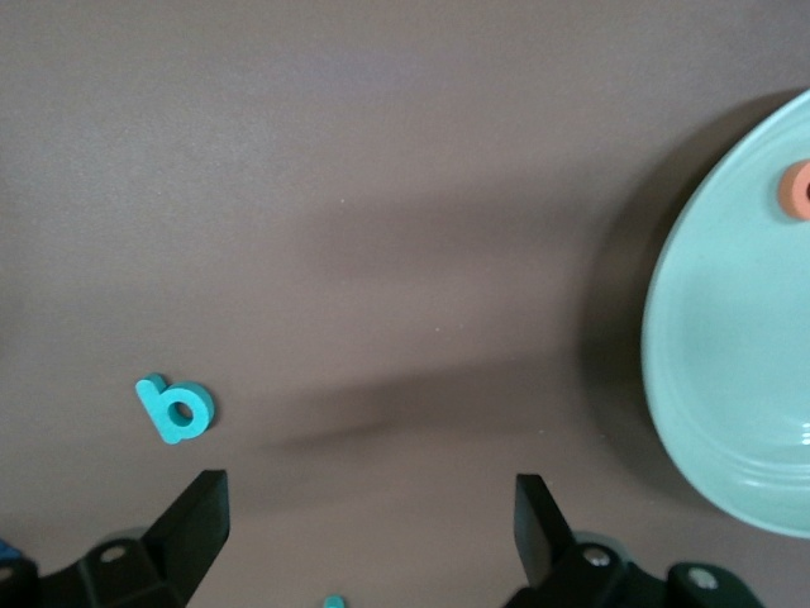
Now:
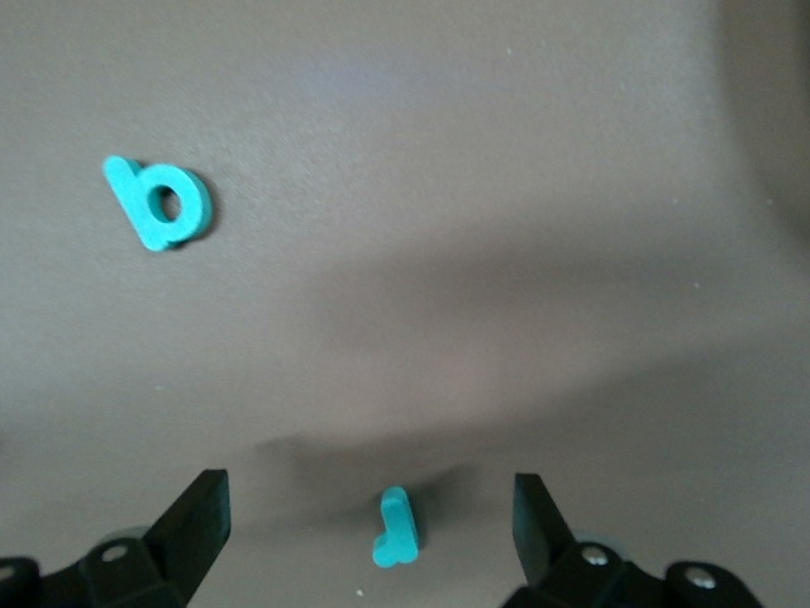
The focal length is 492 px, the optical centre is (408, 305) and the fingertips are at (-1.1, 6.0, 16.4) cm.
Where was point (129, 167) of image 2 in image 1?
[154, 386]
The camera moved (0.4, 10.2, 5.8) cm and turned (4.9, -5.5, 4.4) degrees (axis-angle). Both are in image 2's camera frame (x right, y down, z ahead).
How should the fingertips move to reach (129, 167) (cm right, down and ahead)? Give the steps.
Same point in image 1: (154, 386)
Lens distortion: small
Corrected for the turn = (154, 386) rotated by (-4.9, 5.5, -4.4) degrees = (215, 443)
Disparity in y = 443 - 167 = 276 px
Pixels from centre = 443 - 305 = 138 px
Depth = (focal length · move down - pixels from centre · move ahead) / disparity = (492 · 10.2 - 138 · 5.8) / 276 = (5018.4 - 800.4) / 276 = 4218 / 276 = 15.3 cm
Right of the camera ≈ -8.8 cm
Down from the camera ≈ -4.4 cm
From the fingertips = (right, down, depth) - fingertips = (-8.8, -4.4, 15.3) - (-1.1, 6.0, 16.4) = (-7.7, -10.4, -1.1) cm
Is that point where the fingertips would close? no
